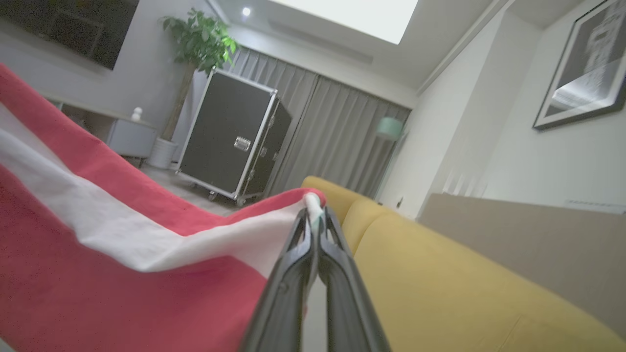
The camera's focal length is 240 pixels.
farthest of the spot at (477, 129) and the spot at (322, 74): spot at (322, 74)
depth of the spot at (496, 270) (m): 0.49
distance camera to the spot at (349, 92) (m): 3.47
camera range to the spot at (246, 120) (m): 2.44
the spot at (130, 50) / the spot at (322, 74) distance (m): 2.26
